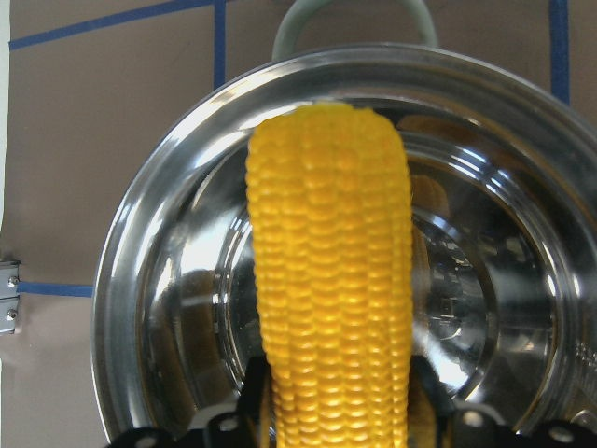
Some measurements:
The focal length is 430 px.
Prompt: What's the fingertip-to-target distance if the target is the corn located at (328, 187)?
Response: 8 cm

